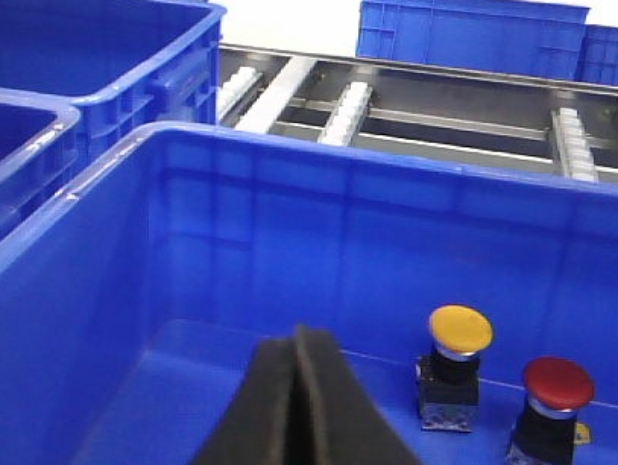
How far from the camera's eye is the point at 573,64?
3.624 feet

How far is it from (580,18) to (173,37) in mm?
641

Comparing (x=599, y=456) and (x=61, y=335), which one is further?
(x=599, y=456)

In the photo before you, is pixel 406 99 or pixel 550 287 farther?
pixel 406 99

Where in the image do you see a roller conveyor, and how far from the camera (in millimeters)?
(468, 119), 978 millimeters

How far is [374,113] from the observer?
992 mm

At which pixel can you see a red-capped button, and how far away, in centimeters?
(551, 423), 40.3 centimeters

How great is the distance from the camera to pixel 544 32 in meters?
1.097

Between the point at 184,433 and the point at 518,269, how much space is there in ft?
0.731

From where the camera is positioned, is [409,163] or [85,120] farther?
[85,120]

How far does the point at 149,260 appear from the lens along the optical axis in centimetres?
48.7

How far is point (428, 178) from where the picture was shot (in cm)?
43.7

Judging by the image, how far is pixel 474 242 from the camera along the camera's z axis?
45.1cm

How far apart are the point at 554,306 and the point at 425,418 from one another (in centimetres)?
10.4

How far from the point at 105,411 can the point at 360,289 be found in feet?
0.574

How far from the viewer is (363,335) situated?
502mm

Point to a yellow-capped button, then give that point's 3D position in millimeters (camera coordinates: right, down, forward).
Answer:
(456, 365), at (84, 76, 435)

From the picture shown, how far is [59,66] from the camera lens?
0.788m

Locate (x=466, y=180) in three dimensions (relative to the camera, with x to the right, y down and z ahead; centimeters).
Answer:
(9.2, -3.1, 43.3)

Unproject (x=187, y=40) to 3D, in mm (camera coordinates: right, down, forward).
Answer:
(-103, -162, 617)
